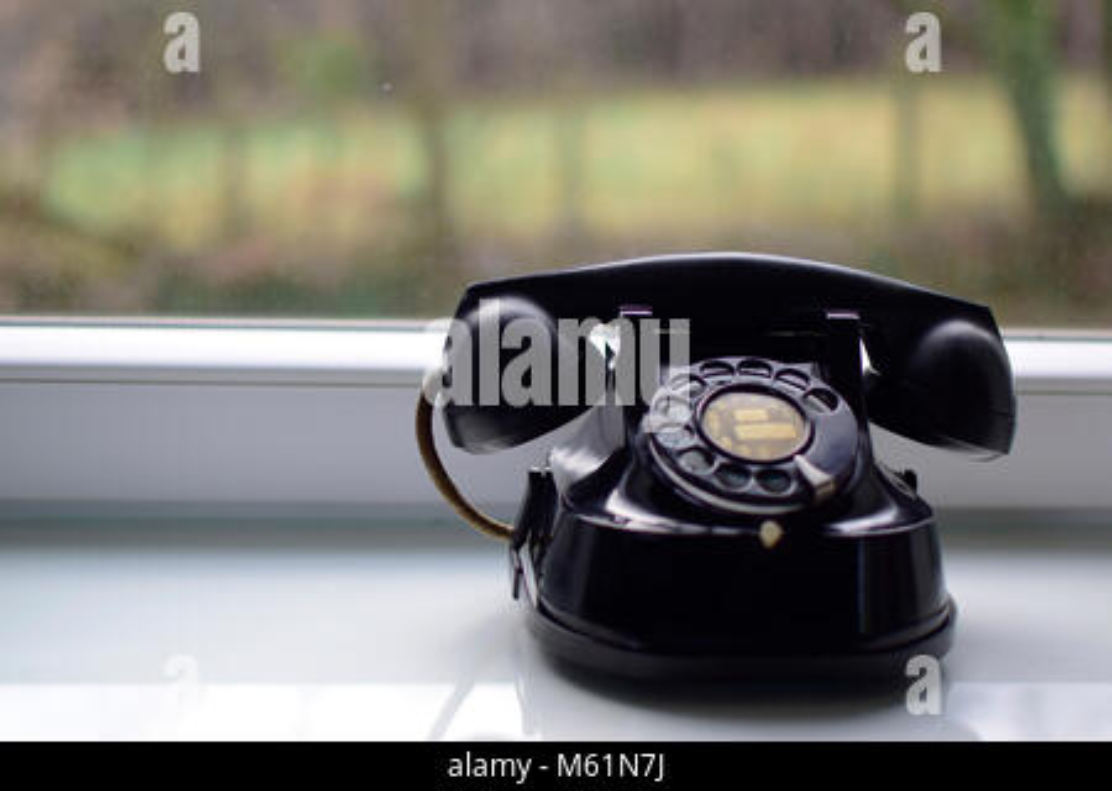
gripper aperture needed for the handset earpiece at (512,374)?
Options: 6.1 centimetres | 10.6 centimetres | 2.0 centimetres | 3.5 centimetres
6.1 centimetres

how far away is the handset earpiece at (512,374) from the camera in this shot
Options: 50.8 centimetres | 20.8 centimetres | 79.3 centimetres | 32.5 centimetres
79.3 centimetres

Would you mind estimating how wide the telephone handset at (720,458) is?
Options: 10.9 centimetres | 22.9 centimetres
22.9 centimetres

